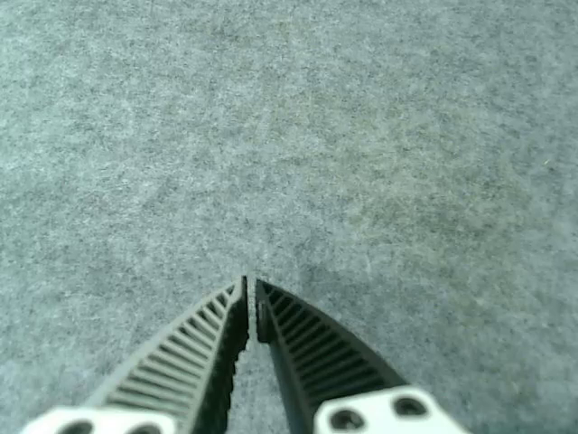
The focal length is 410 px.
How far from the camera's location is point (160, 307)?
0.573 feet

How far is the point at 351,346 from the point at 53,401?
0.449ft

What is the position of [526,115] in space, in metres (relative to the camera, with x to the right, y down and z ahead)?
(0.119, -0.048, 0.199)

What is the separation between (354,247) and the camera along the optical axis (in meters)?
0.181

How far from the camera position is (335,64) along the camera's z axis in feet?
0.673

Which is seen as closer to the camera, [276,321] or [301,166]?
[276,321]

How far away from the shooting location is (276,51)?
0.208 metres

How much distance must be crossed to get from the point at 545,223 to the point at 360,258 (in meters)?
0.086

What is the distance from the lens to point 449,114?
201 millimetres

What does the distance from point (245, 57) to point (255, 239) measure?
94 mm

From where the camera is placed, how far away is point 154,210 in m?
0.185

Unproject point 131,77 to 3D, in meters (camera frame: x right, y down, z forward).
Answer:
(-0.074, -0.068, 0.205)

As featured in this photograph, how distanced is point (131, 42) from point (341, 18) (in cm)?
10.8

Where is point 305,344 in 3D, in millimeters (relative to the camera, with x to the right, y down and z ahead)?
(6, 31, 97)

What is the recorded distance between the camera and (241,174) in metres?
0.190

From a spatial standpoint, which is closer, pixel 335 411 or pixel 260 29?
pixel 335 411

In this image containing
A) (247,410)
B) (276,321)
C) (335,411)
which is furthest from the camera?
(247,410)

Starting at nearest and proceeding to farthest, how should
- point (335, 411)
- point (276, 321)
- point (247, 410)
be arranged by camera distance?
1. point (335, 411)
2. point (276, 321)
3. point (247, 410)

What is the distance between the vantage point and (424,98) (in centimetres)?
20.3

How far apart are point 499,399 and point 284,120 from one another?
15.2cm

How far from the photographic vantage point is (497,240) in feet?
0.601

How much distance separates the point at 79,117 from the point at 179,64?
55mm

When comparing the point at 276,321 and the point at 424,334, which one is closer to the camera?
the point at 276,321
